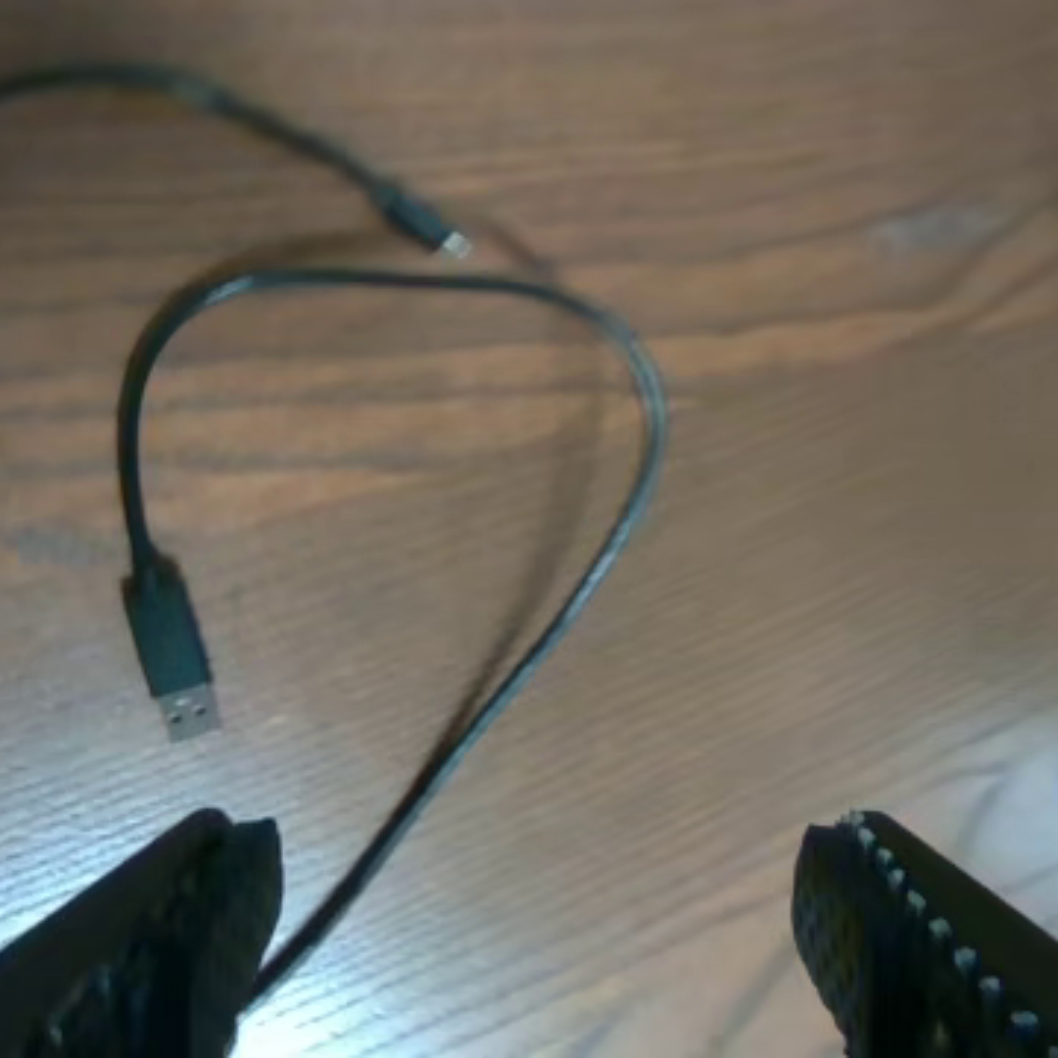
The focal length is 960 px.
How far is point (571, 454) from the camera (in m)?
0.299
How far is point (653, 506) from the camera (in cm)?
31.3
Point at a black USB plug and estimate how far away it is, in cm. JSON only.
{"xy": [160, 606], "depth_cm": 23.9}
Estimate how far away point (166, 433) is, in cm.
24.3
